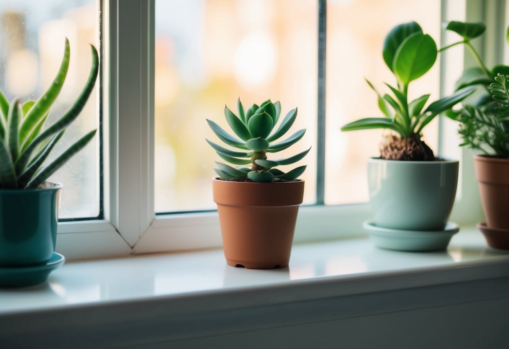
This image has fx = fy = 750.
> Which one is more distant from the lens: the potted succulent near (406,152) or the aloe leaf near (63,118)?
The potted succulent is deeper.
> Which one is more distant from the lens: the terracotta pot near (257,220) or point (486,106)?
Point (486,106) is deeper.
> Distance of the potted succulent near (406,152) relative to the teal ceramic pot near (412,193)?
Estimated: 5.4 cm.
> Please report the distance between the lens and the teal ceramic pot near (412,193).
About 89.8 cm from the camera.
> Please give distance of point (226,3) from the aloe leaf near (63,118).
Around 31.3 cm, point to point.
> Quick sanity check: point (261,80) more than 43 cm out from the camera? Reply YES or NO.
YES.
